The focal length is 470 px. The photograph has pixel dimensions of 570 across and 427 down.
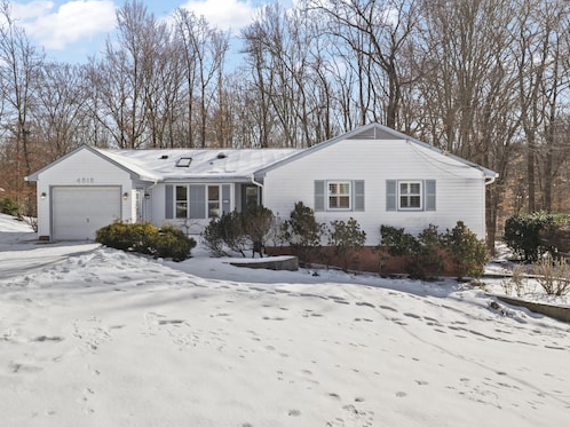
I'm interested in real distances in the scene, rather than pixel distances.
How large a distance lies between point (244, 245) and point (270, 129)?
19.5 metres

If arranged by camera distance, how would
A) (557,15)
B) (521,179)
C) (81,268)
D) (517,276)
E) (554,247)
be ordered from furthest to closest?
(521,179)
(557,15)
(554,247)
(517,276)
(81,268)

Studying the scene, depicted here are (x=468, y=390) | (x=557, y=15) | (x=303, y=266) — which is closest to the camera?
(x=468, y=390)

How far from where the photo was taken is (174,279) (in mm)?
9039

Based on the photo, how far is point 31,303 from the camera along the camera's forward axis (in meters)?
6.41

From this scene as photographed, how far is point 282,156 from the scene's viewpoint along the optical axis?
22.1 m

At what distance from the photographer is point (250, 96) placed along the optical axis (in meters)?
32.2

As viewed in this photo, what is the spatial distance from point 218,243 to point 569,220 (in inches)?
549

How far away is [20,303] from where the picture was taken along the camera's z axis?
634 centimetres

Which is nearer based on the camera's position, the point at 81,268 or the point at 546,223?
the point at 81,268

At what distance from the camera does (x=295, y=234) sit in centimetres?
1463

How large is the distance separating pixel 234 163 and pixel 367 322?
13978 mm

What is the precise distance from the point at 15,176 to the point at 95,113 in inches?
259

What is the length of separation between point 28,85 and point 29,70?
98cm

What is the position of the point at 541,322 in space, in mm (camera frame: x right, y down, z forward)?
(4978, 2108, 9638)

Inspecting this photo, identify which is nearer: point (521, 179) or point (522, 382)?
point (522, 382)

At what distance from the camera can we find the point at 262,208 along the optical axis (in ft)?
47.3

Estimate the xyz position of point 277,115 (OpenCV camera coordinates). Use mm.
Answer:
(-531, -6660, 31893)

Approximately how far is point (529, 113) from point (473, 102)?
5168mm

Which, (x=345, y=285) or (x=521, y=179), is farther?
(x=521, y=179)

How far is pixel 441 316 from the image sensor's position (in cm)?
911

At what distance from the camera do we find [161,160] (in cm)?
2126

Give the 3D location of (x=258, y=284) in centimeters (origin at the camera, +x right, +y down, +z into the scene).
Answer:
(-56, 145, 977)
